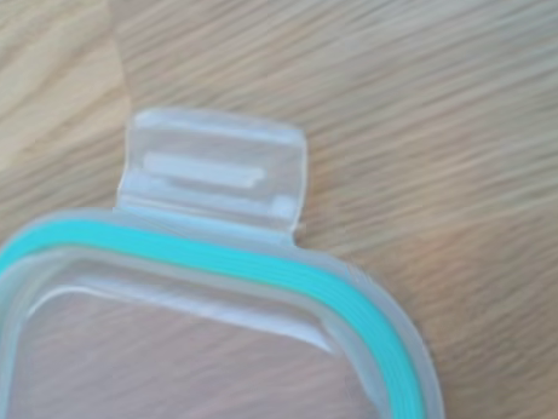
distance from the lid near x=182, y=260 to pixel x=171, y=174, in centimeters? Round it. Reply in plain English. The vector from the lid near x=182, y=260 to pixel x=171, y=174 has a length of 2 centimeters.
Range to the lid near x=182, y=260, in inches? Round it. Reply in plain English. The range from the camera to the lid near x=182, y=260 is 7 inches.
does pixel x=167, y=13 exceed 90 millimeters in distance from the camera yep
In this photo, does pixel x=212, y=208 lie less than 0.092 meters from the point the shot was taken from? nope
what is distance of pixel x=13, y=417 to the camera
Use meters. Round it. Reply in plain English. Pixel x=13, y=417 lies at roughly 0.20 meters from the camera.
